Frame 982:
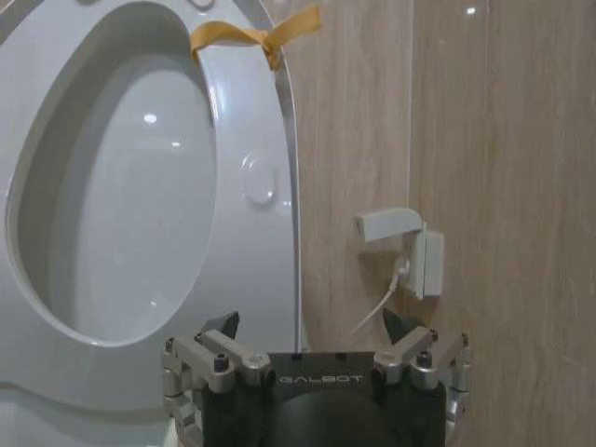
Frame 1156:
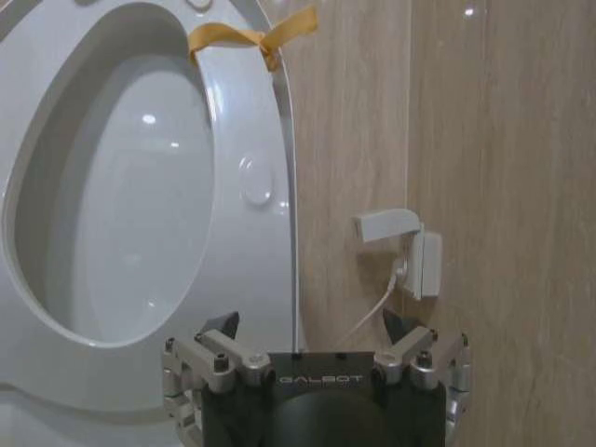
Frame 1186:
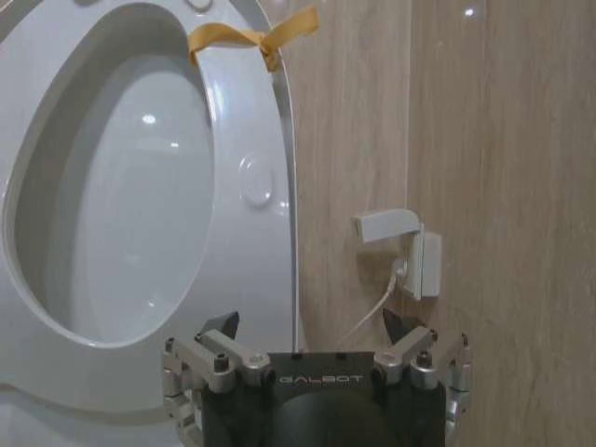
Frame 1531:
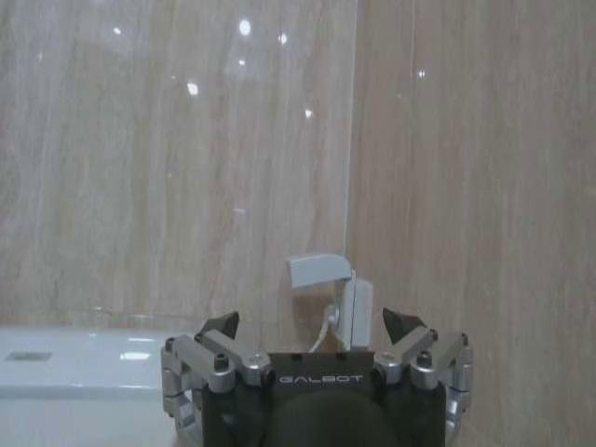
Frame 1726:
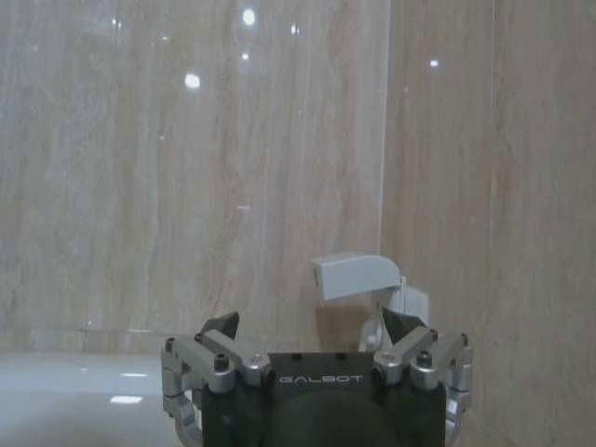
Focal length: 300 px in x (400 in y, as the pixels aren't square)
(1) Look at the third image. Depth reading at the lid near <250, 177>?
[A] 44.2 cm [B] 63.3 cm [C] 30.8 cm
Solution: C
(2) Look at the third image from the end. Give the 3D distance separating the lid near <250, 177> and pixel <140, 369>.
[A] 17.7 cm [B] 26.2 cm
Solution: A
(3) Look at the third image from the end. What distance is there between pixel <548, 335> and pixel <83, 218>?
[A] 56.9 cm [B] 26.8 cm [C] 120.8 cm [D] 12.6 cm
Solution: A
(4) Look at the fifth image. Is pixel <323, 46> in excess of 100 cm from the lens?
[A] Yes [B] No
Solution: B
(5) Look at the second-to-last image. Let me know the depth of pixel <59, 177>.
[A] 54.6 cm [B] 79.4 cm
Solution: A
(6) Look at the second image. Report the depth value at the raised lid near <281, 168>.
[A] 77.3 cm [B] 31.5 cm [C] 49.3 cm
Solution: B
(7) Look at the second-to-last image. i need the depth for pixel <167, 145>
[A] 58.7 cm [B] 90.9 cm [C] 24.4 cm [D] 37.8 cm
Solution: A
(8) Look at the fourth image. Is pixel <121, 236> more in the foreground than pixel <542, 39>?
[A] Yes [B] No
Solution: B
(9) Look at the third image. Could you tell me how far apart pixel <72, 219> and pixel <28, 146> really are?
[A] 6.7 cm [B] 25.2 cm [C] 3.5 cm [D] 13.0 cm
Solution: A
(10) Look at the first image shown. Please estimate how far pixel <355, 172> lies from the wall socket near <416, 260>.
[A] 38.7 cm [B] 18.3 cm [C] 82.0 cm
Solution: B
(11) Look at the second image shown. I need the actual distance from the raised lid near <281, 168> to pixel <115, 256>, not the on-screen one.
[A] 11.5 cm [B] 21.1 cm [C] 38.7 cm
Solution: B
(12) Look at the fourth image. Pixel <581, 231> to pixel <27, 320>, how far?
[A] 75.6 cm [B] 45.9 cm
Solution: A
